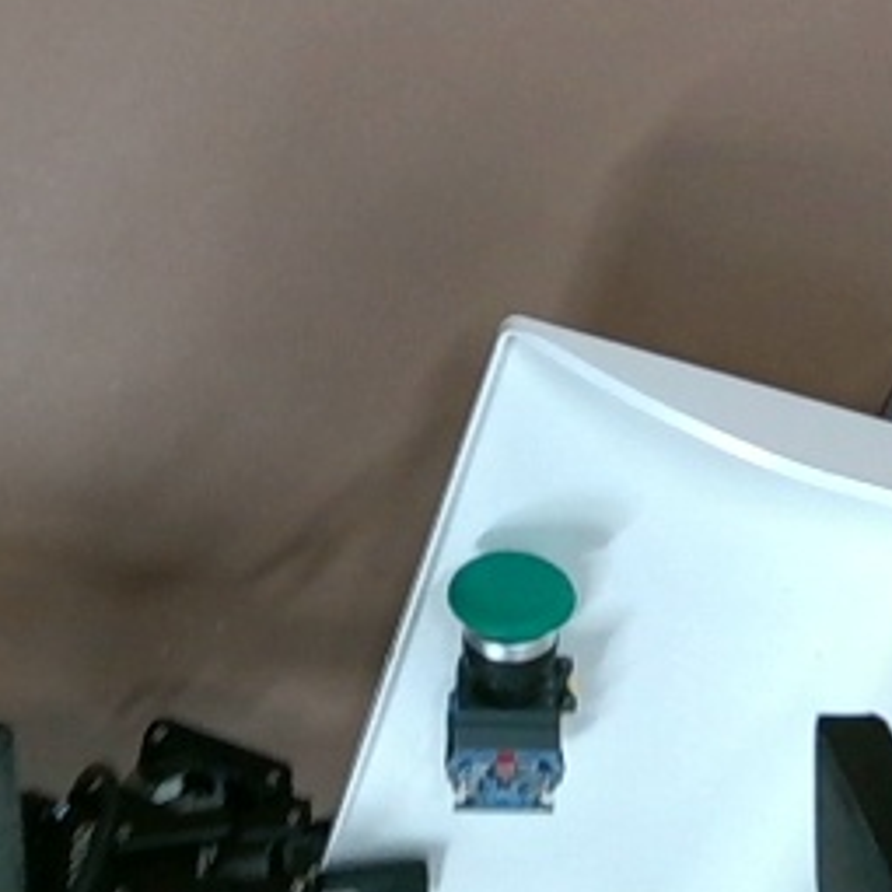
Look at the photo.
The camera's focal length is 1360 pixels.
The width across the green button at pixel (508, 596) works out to 1.5 inches.
